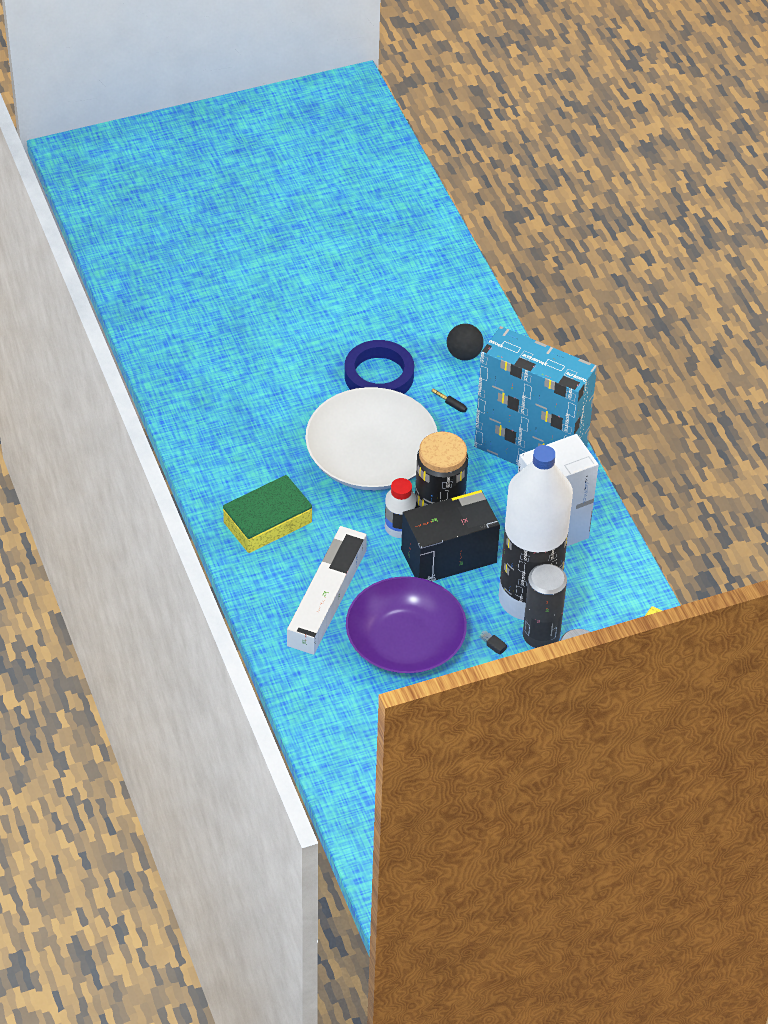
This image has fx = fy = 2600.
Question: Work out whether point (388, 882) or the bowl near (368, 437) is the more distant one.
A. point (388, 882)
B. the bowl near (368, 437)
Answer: B.

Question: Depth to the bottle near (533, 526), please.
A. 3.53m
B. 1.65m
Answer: A.

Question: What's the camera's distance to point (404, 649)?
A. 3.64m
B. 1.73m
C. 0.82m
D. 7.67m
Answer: A.

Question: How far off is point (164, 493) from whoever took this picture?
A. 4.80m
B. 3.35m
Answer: B.

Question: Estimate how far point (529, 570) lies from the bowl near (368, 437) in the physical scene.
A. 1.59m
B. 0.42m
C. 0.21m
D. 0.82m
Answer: B.

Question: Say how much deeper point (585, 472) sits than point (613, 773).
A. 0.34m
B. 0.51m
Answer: B.

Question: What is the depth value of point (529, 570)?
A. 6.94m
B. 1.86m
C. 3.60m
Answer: C.

